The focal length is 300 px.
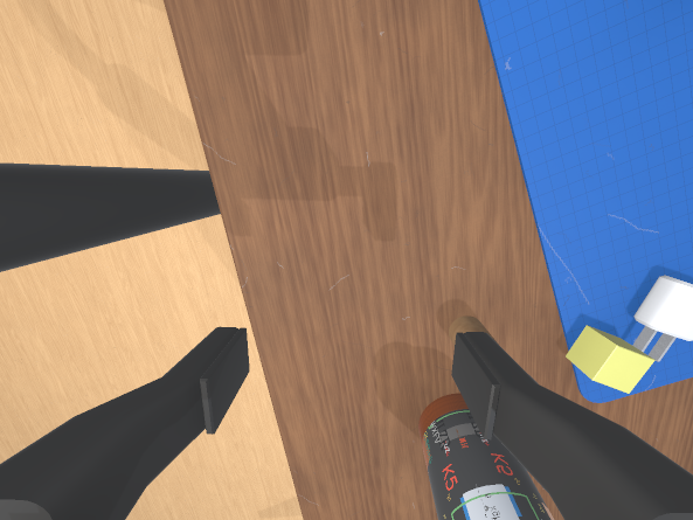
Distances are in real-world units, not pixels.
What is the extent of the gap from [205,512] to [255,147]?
5.047ft

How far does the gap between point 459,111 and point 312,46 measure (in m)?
0.085

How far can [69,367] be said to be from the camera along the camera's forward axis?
1.028 metres

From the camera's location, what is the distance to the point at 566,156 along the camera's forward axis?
16.2 cm

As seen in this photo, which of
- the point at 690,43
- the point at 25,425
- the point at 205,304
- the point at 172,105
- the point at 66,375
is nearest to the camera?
the point at 690,43

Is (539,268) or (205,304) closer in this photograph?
(539,268)

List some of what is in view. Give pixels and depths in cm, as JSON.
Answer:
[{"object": "charger", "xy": [674, 313], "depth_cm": 16.4}, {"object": "cube", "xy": [609, 359], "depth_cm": 16.6}]

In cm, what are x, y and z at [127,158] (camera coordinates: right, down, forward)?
(-59.1, -27.6, 83.2)

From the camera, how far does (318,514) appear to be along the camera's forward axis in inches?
9.70

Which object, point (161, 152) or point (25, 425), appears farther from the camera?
point (25, 425)

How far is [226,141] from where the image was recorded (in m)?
0.172

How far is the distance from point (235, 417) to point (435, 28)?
3.926 ft

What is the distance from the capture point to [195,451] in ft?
3.607

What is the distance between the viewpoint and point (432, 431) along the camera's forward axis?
0.631 feet

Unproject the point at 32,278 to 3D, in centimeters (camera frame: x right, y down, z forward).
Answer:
(-96.3, 5.7, 94.5)

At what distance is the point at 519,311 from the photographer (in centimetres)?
19.0

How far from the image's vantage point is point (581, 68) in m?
0.151

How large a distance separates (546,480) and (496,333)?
0.461ft
